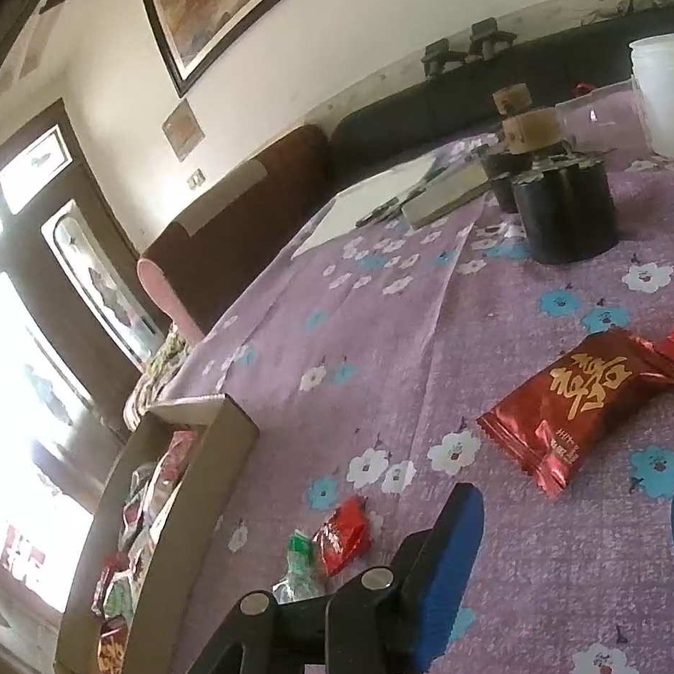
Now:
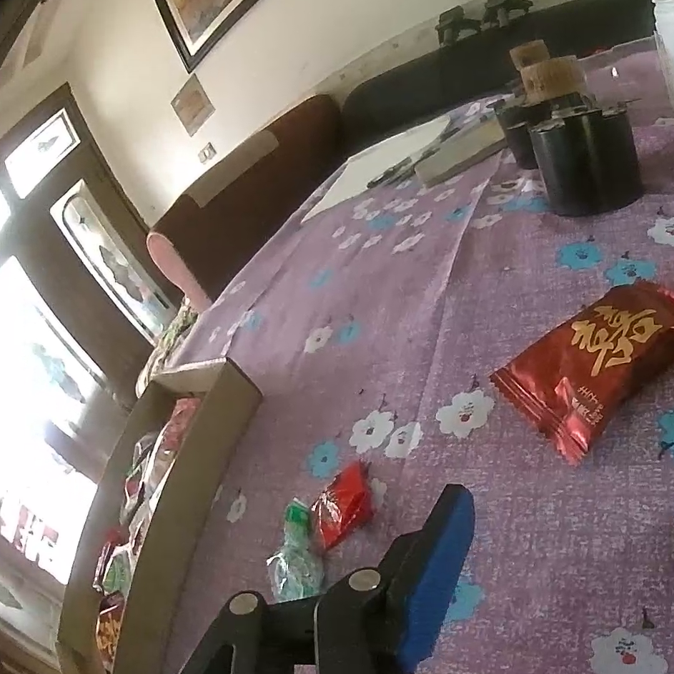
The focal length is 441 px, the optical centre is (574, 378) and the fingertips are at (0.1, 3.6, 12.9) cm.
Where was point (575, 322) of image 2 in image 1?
[553, 369]
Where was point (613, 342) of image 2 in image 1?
[588, 388]
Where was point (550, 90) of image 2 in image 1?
[530, 142]
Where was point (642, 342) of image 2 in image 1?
[613, 387]
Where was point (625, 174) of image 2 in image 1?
[601, 222]
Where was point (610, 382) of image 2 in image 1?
[585, 425]
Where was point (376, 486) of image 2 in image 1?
[373, 519]
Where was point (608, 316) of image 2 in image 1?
[583, 363]
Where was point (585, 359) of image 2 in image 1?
[562, 404]
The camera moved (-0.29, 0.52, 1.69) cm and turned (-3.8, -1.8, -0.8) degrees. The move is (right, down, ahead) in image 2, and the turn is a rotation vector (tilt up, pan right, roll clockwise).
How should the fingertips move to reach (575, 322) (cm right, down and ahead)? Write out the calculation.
In image 1: (553, 369)
Lens distortion: small
With the camera's turn undone = (553, 369) rotated by (3.8, 1.8, 0.8) degrees = (567, 339)
Disparity in y = 339 - 322 = 17 px
Pixels from centre = 339 - 378 = -39 px
Depth = (focal length * move down - pixels from centre * move ahead) / disparity = (441 * 0.52 - (-39) * 1.69) / 17 = (229.32 - (-65.91)) / 17 = 295.23 / 17 = 17.4 cm
Right of the camera = (x - centre x) * depth / focal length = (575 - 574) * 17.4 / 441 = 0.0 cm
Down from the camera = (y - centre y) * depth / focal length = (322 - 378) * 17.4 / 441 = -2.2 cm
From the fingertips = (right, down, depth) - fingertips = (0.0, -2.2, 17.4) - (0.1, 3.6, 12.9) = (-0.1, -5.8, 4.5) cm
Between the fingers? no
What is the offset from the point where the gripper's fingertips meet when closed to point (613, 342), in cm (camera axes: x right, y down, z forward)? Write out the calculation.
In image 1: (588, 388)
Lens distortion: small
With the camera's turn undone = (588, 388) rotated by (3.8, 1.8, 0.8) degrees = (602, 359)
Disparity in y = 359 - 342 = 17 px
Pixels from centre = 359 - 378 = -19 px
Depth = (focal length * move down - pixels from centre * move ahead) / disparity = (441 * 0.52 - (-19) * 1.69) / 17 = (229.32 - (-32.11)) / 17 = 261.43 / 17 = 15.4 cm
Right of the camera = (x - centre x) * depth / focal length = (613 - 574) * 15.4 / 441 = 1.4 cm
Down from the camera = (y - centre y) * depth / focal length = (342 - 378) * 15.4 / 441 = -1.3 cm
From the fingertips = (right, down, depth) - fingertips = (1.4, -1.3, 15.4) - (0.1, 3.6, 12.9) = (1.3, -4.9, 2.5) cm
Between the fingers? no
